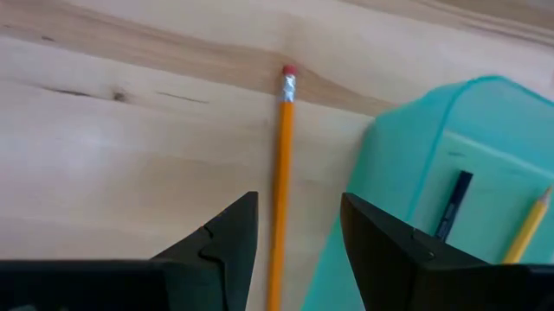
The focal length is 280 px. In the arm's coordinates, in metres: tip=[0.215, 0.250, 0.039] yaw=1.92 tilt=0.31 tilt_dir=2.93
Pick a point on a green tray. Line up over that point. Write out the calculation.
Green tray: at (450, 164)
Spot straight below the gripper: (282, 184)
Offset right in the image ≈ 0.108 m
Offset up in the image ≈ 0.008 m
Image right, in the arm's axes = (cos(yaw), sin(yaw)) = (cos(1.92), sin(1.92)) = (-0.342, 0.940)
Image up, in the arm's axes = (-sin(yaw), cos(yaw)) = (-0.940, -0.342)
Move = offset right × image right + offset up × image up = 0.108 × (-0.342, 0.940) + 0.008 × (-0.940, -0.342) = (-0.044, 0.099) m
Target = tip + move = (0.215, 0.250) + (-0.044, 0.099) = (0.171, 0.349) m
Length of the move = √((-0.044)² + 0.099²) = 0.108 m
Lined up before the move (within 0.02 m)? 0.108 ≥ 0.02, so no
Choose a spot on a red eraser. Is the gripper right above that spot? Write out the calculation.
Red eraser: at (289, 70)
Spot straight below the gripper: (282, 184)
Offset right in the image ≈ 0.004 m
Offset up in the image ≈ 0.063 m
Image right, in the arm's axes = (cos(yaw), sin(yaw)) = (cos(1.92), sin(1.92)) = (-0.342, 0.940)
Image up, in the arm's axes = (-sin(yaw), cos(yaw)) = (-0.940, -0.342)
Move = offset right × image right + offset up × image up = 0.004 × (-0.342, 0.940) + 0.063 × (-0.940, -0.342) = (-0.061, -0.018) m
Target = tip + move = (0.215, 0.250) + (-0.061, -0.018) = (0.154, 0.232) m
Length of the move = √((-0.061)² + (-0.018)²) = 0.064 m
Lined up (within 0.02 m)? 0.064 ≥ 0.02, so no
